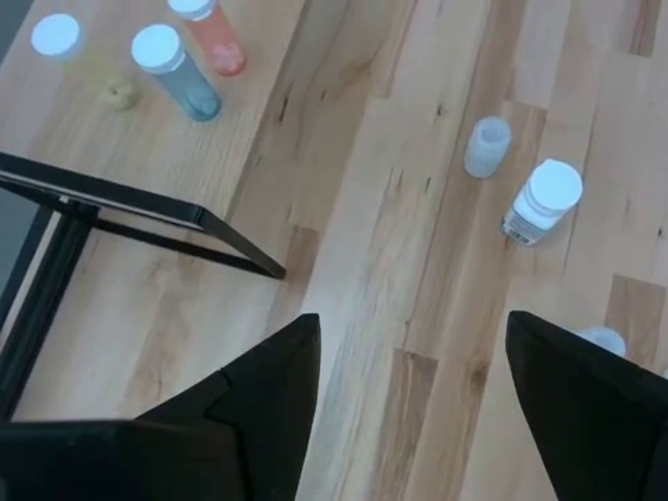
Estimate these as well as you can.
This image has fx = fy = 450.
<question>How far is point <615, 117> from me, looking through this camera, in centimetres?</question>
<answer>41.6 cm</answer>
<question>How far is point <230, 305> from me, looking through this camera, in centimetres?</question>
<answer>42.9 cm</answer>
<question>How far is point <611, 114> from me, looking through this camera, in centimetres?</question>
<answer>41.7 cm</answer>
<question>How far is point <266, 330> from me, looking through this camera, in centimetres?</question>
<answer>41.8 cm</answer>
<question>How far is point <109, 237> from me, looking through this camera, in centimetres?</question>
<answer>46.3 cm</answer>
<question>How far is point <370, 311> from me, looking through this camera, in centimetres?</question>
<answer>40.8 cm</answer>
